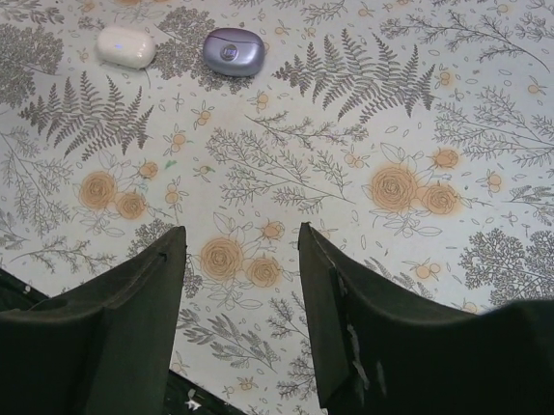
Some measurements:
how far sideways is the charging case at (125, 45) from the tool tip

12.5 centimetres left or so.

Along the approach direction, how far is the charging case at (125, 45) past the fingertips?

Still 28.4 centimetres.

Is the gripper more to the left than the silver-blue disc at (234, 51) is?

No

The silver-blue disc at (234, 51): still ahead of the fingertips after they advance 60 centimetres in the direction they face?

No

